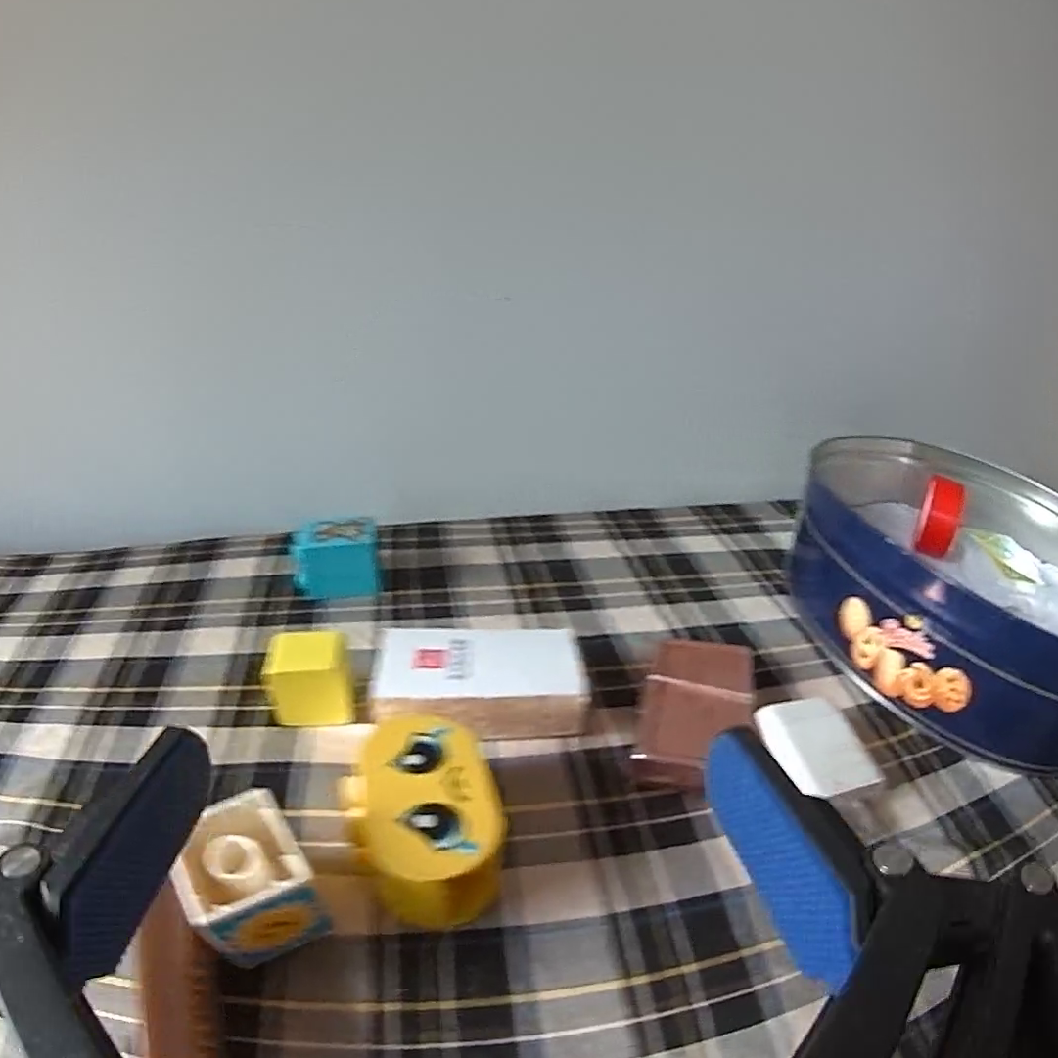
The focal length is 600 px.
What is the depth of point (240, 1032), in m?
0.116
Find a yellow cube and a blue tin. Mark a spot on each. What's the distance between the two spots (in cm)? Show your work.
Yellow cube: at (306, 677), depth ≈ 21.3 cm
Blue tin: at (872, 620), depth ≈ 21.5 cm
Offset in the image plane ≈ 23.7 cm
Depth offset = 21.5 - 21.3 = 0.2 cm
Straight-line distance = √(offset in the image plane² + depth offset²) = √(23.7² + 0.2²) = 23.7 cm
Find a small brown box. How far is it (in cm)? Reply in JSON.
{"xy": [698, 695], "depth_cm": 20.8}
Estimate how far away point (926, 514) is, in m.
0.297
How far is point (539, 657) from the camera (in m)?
0.220
